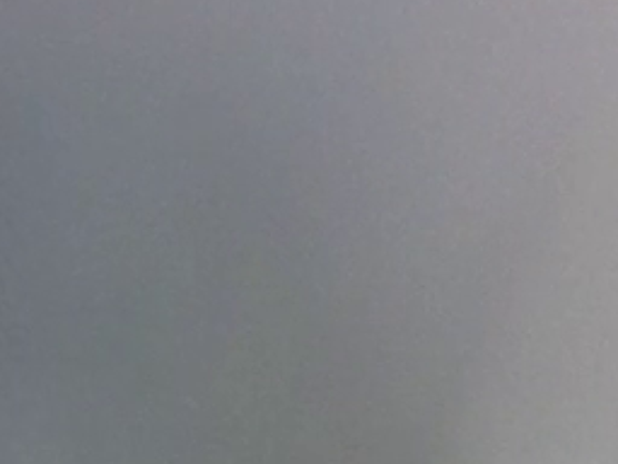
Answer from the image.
What's the range from the camera to the spot at pixel (201,305)? Roughly 37.4 cm
How far back from the lens is the spot at pixel (498,47)? Roughly 35.4 cm
Say the depth of the spot at pixel (167,247). Roughly 35.6 cm
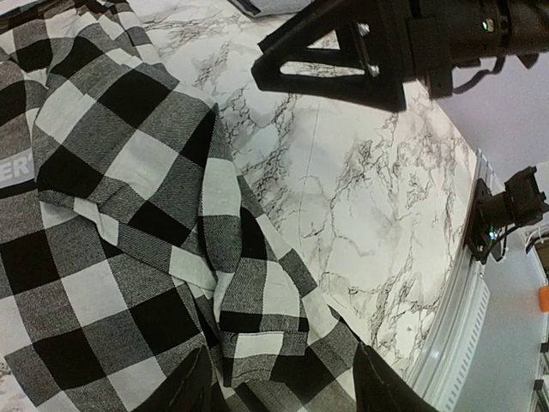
What's the range from the camera to the spot at pixel (473,228)? Roughly 41.5 cm
How far back from the lens is the spot at pixel (27,220)? Roughly 14.8 cm
Say the depth of the spot at pixel (350,321). Roughly 26.1 cm
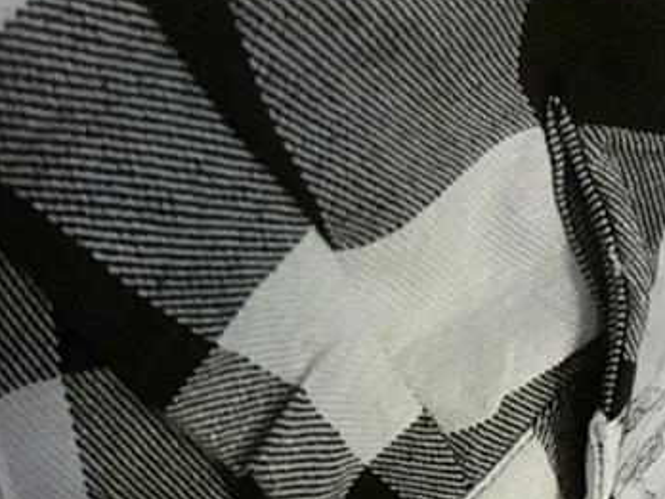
What's the range from the camera to the spot at pixel (436,23)? Roughly 7.0 cm
How far back from the lens is the spot at pixel (266,433)? Roughly 7.5 cm
Say the depth of the spot at pixel (493,144). Roughly 8.6 cm
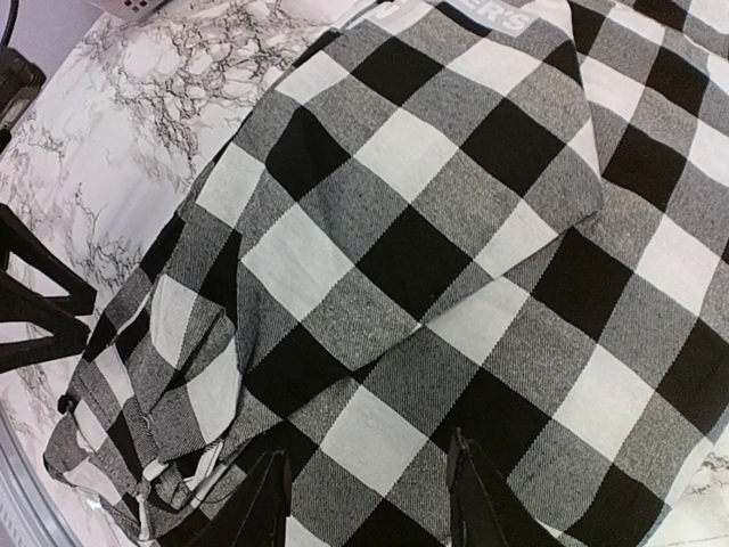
What's the range from the camera to the spot at pixel (505,440)? Roughly 14.8 cm
How far back from the lens is the spot at pixel (293,117)? Roughly 18.5 cm
Say the depth of the spot at pixel (627,393). Roughly 14.0 cm
